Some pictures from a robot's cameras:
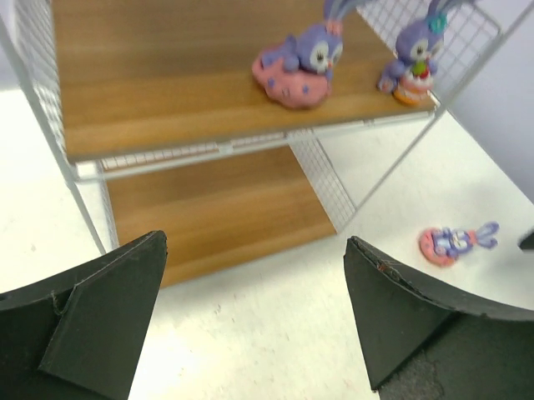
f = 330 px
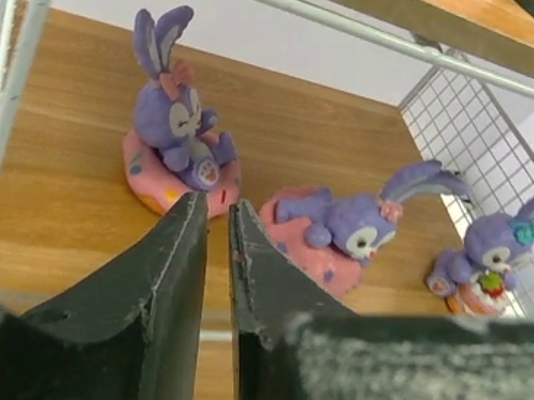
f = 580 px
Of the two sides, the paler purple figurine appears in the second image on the left.
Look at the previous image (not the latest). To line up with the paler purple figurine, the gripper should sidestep right.
